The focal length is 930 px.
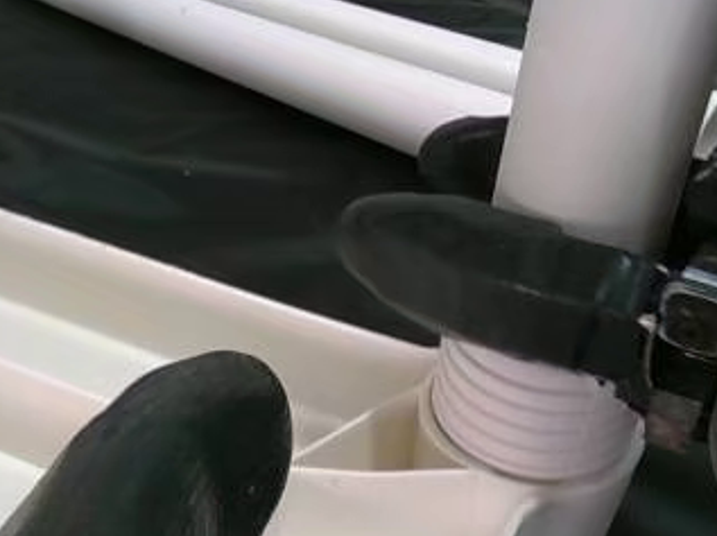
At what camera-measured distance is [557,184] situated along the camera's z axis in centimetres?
16.8

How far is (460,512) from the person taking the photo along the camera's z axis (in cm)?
20.4

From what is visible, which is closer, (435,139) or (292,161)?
(435,139)

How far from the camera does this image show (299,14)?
42.1cm

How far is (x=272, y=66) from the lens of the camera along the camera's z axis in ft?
1.342

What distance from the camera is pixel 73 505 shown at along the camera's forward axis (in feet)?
0.214

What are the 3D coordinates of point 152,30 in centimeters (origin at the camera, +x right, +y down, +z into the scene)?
(-9.6, -11.1, 45.0)

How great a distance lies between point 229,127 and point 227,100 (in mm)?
26

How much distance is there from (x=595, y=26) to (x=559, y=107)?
0.015 meters

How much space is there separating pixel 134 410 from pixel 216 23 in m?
0.372

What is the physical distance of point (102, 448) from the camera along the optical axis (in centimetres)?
7.2

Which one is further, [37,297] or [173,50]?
[173,50]

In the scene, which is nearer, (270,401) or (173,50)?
(270,401)

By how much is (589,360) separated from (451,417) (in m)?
0.054

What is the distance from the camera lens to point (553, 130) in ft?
0.545

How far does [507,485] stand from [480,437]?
0.013 m

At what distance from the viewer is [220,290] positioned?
8.94 inches

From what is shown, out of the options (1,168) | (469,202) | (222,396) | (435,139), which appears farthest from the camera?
(1,168)

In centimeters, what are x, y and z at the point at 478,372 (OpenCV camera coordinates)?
(2.5, 2.2, 18.9)

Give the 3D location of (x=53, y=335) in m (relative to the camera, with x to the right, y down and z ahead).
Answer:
(-0.084, 0.019, 0.260)

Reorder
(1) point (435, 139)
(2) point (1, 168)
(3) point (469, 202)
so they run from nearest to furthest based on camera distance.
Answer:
(3) point (469, 202) < (1) point (435, 139) < (2) point (1, 168)

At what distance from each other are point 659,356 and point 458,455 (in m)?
0.067

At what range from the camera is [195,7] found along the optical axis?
43.9 centimetres
